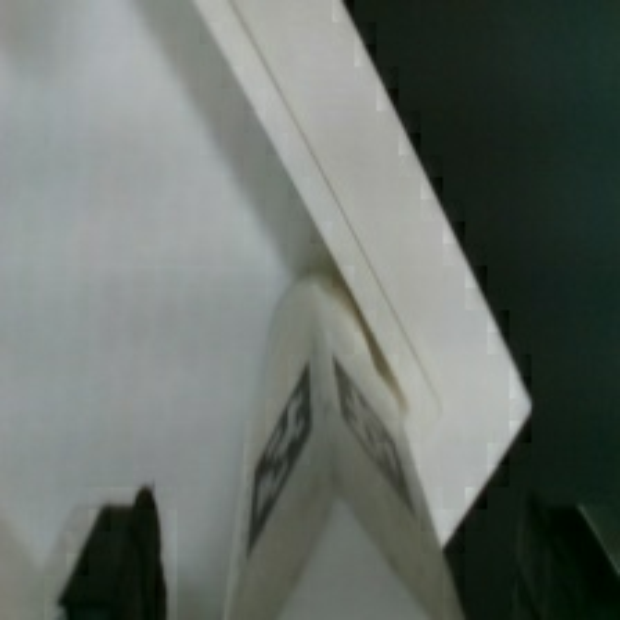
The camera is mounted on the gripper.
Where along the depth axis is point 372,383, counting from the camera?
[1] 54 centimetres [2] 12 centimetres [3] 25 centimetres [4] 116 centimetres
[2]
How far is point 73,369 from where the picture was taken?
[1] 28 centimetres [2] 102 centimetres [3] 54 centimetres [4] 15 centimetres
[4]
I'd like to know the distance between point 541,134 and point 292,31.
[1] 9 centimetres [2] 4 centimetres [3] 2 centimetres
[1]
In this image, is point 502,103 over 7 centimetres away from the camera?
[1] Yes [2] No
[1]
